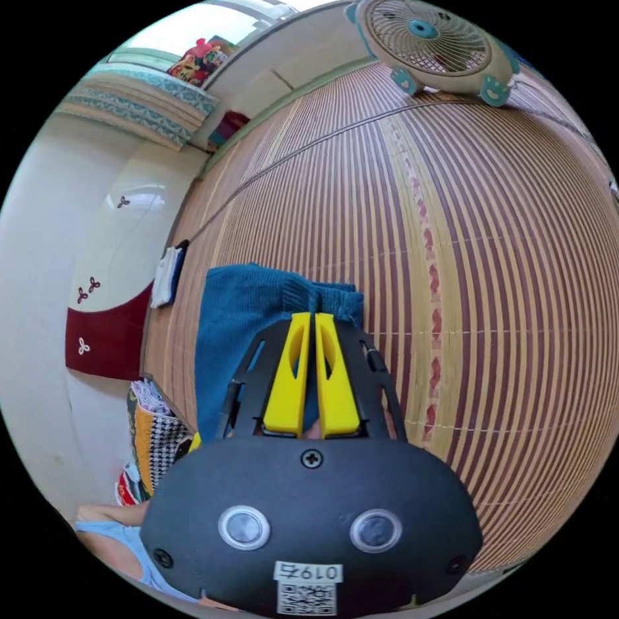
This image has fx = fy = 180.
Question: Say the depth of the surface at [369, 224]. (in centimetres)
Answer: Relative to the camera, the surface at [369, 224] sits at a depth of 24.3 cm.

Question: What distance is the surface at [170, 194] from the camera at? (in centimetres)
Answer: The surface at [170, 194] has a depth from the camera of 123.5 cm.

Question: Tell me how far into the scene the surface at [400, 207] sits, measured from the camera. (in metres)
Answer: From the viewpoint of this photo, the surface at [400, 207] is 0.216 m away.

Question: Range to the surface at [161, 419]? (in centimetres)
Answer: Along the camera's viewing axis, the surface at [161, 419] is 70.2 cm out.

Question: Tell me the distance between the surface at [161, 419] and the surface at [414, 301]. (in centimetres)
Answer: The straight-line distance between the surface at [161, 419] and the surface at [414, 301] is 121.9 cm.

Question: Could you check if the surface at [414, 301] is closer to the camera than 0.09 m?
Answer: no

